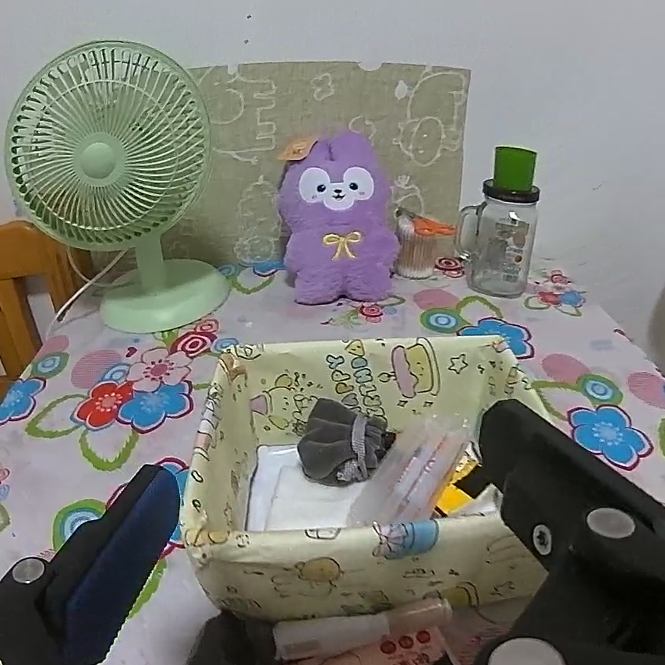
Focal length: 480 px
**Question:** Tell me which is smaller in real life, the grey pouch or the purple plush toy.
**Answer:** The grey pouch

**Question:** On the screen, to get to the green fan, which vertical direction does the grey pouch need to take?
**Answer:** Up

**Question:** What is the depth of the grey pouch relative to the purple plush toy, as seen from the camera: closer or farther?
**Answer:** Closer

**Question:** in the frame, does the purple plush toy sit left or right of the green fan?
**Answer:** Right

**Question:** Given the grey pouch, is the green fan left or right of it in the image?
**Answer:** Left

